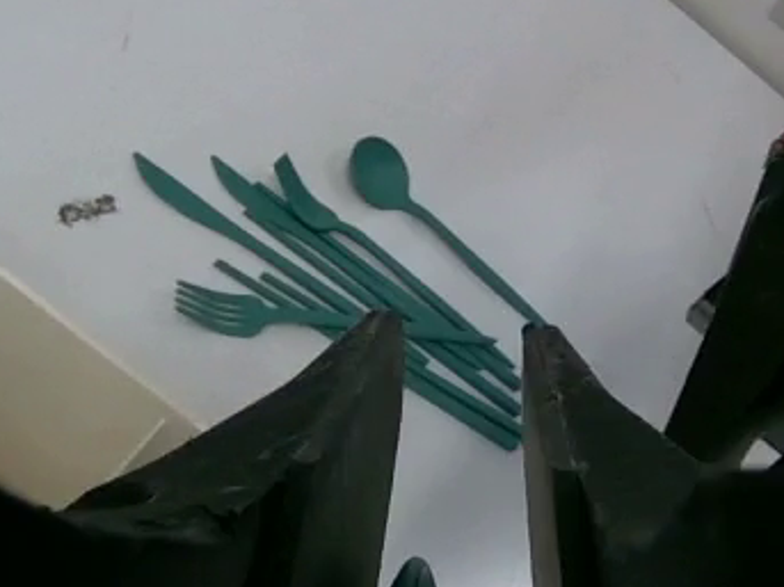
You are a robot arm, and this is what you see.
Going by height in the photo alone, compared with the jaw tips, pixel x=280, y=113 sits higher.
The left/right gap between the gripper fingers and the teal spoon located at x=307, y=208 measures 10.0cm left.
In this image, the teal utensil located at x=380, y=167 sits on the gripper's left.
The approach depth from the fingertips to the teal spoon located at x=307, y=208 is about 25.0cm.
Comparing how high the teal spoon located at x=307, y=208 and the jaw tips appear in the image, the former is higher.
